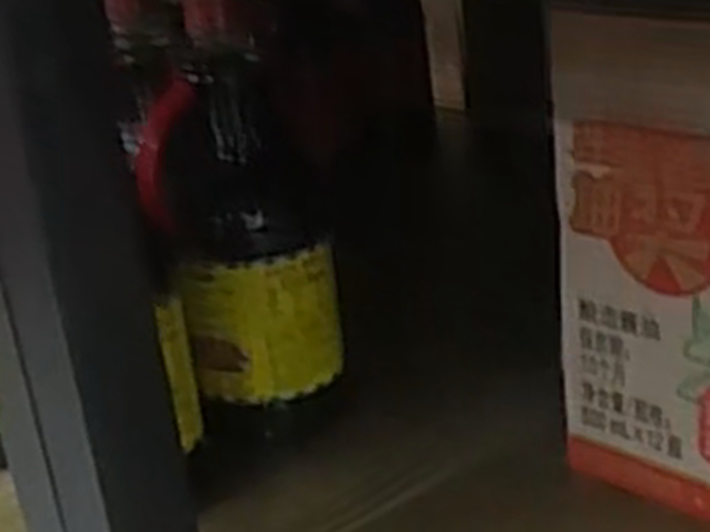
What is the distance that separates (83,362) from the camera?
1.593 ft

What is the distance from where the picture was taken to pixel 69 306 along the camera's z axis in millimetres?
473

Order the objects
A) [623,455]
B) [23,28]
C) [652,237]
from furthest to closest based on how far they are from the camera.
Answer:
[623,455] → [652,237] → [23,28]

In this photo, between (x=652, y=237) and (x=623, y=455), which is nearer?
(x=652, y=237)

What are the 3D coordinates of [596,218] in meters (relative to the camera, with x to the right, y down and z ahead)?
(0.121, -0.024, 0.636)

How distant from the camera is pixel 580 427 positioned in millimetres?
686

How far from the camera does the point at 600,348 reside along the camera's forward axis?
662mm

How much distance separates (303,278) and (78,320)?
0.25m

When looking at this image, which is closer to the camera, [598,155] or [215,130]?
[598,155]

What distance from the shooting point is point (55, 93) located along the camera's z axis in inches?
17.77

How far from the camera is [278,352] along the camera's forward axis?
723 mm

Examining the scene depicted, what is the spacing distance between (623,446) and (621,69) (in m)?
0.21

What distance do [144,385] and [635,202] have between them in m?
0.26

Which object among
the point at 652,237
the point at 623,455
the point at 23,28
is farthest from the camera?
the point at 623,455

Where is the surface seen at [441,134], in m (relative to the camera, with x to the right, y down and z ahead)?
(0.093, -0.138, 1.366)

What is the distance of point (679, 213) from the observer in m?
0.59

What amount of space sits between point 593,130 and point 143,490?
274 mm

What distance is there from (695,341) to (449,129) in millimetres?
785

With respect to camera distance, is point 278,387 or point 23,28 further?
point 278,387

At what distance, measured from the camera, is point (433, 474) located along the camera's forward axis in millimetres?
725

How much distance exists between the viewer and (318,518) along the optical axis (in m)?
0.68

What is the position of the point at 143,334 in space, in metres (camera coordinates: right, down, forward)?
(-0.081, 0.027, 0.497)

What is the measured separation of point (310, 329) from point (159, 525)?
224 millimetres
